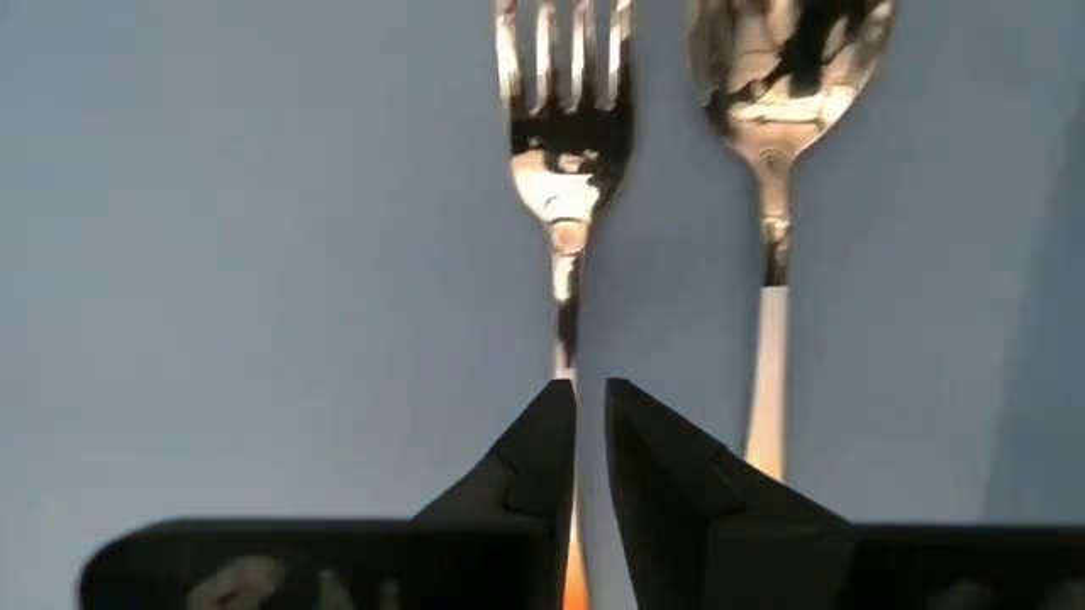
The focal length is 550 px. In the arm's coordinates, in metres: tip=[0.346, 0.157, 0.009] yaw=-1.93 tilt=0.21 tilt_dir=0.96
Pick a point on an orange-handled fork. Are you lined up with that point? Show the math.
Orange-handled fork: at (563, 102)
Where the gripper would land: (603, 372)
Error right in the picture ~ -0.010 m
Error up in the picture ~ 0.056 m
Picture right, in the arm's axes = (cos(yaw), sin(yaw)) = (cos(-1.93), sin(-1.93)) = (-0.352, -0.936)
Picture up, in the arm's axes = (-sin(yaw), cos(yaw)) = (0.936, -0.352)
Move = error right * picture right + error up * picture up = -0.010 * (-0.352, -0.936) + 0.056 * (0.936, -0.352) = (0.056, -0.010) m
Target = tip + move = (0.346, 0.157) + (0.056, -0.010) = (0.402, 0.147) m
Distance to move = sqrt(0.056**2 + (-0.010)**2) = 0.057 m
Lined up (within 0.02 m)? 0.057 >= 0.02, so no
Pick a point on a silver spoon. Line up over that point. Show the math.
Silver spoon: at (784, 77)
Where the gripper would land: (603, 372)
Error right in the picture ~ 0.030 m
Error up in the picture ~ 0.060 m
Picture right, in the arm's axes = (cos(yaw), sin(yaw)) = (cos(-1.93), sin(-1.93)) = (-0.352, -0.936)
Picture up, in the arm's axes = (-sin(yaw), cos(yaw)) = (0.936, -0.352)
Move = error right * picture right + error up * picture up = 0.030 * (-0.352, -0.936) + 0.060 * (0.936, -0.352) = (0.046, -0.049) m
Target = tip + move = (0.346, 0.157) + (0.046, -0.049) = (0.392, 0.108) m
Distance to move = sqrt(0.046**2 + (-0.049)**2) = 0.067 m
Lined up to begin with (within 0.02 m)? 0.067 >= 0.02, so no
